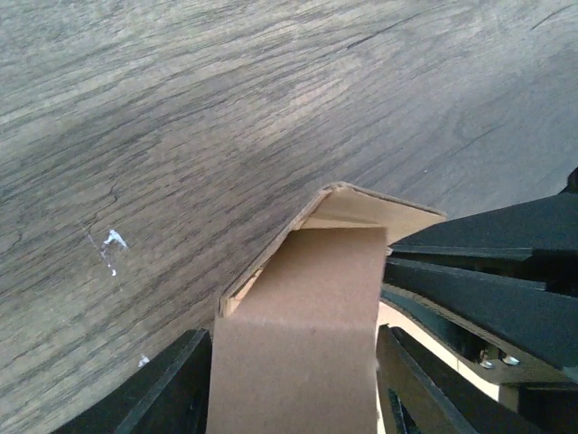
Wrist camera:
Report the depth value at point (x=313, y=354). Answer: 3.3 inches.
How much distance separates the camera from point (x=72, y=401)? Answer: 6.6 inches.
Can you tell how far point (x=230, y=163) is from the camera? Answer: 8.1 inches.
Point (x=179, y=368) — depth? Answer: 2.9 inches.
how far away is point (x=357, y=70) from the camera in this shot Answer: 9.5 inches.
